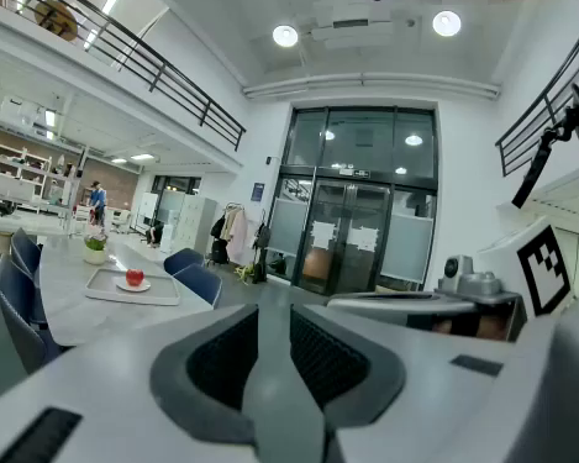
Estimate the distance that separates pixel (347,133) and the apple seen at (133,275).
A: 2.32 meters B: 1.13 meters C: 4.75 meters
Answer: C
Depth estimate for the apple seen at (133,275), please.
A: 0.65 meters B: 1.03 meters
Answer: A
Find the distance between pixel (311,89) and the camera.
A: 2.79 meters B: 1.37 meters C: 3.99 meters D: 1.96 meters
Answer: C
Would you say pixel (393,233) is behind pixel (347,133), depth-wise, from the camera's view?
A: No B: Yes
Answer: A
